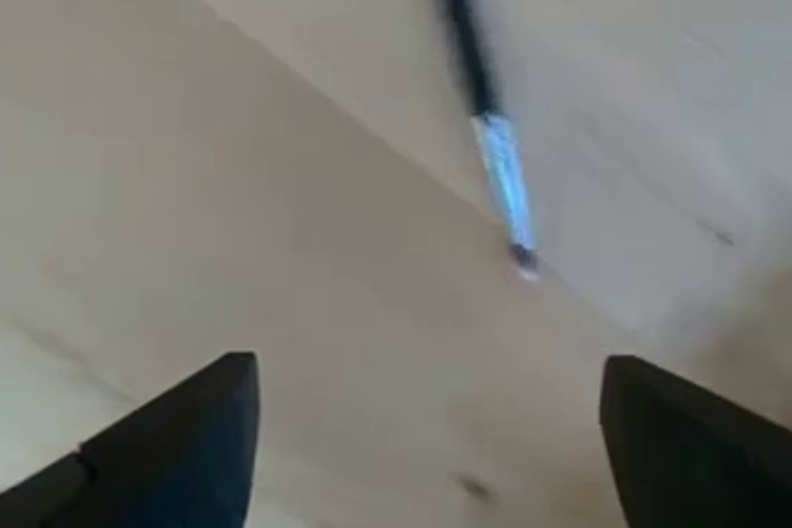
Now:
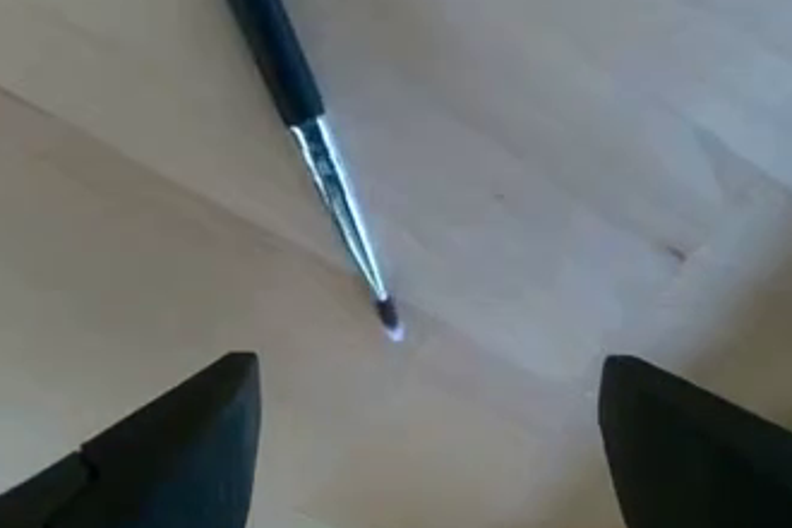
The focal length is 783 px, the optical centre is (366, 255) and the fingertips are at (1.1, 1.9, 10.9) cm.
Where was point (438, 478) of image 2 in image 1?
[543, 403]
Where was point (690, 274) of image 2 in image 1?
[735, 258]
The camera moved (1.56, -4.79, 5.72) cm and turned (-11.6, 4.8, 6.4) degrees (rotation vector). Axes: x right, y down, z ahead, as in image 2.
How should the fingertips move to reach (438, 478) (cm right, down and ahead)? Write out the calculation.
In image 1: (543, 403)
Lens distortion: small
With the camera's turn undone = (543, 403) rotated by (11.6, -4.8, -6.4) degrees = (479, 226)
Parallax in y = 226 - 478 = -252 px
Pixels from centre = 226 - 255 = -29 px
Depth = (focal length * move down - pixels from centre * move ahead) / parallax = (783 * (-4.79) - (-29) * 5.72) / (-252) = (-3750.57 - (-165.88)) / (-252) = -3584.69 / (-252) = 14.2 cm
Right of the camera = (x - centre x) * depth / focal length = (438 - 366) * 14.2 / 783 = 1.3 cm
Down from the camera = (y - centre y) * depth / focal length = (478 - 255) * 14.2 / 783 = 4.0 cm
From the fingertips = (right, down, depth) - fingertips = (1.3, 4.0, 14.2) - (1.1, 1.9, 10.9) = (0.2, 2.1, 3.3) cm
Would the fingertips close on that exact spot? no
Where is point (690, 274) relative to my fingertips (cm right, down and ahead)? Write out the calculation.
In image 1: (735, 258)
Lens distortion: small
With the camera's turn undone = (735, 258) rotated by (11.6, -4.8, -6.4) degrees = (655, 63)
Parallax in y = 63 - 274 = -211 px
Pixels from centre = 63 - 255 = -192 px
Depth = (focal length * move down - pixels from centre * move ahead) / parallax = (783 * (-4.79) - (-192) * 5.72) / (-211) = (-3750.57 - (-1098.24)) / (-211) = -2652.33 / (-211) = 12.6 cm
Right of the camera = (x - centre x) * depth / focal length = (690 - 366) * 12.6 / 783 = 5.2 cm
Down from the camera = (y - centre y) * depth / focal length = (274 - 255) * 12.6 / 783 = 0.3 cm
From the fingertips = (right, down, depth) - fingertips = (5.2, 0.3, 12.6) - (1.1, 1.9, 10.9) = (4.1, -1.6, 1.7) cm
Would the fingertips close on that exact spot? no
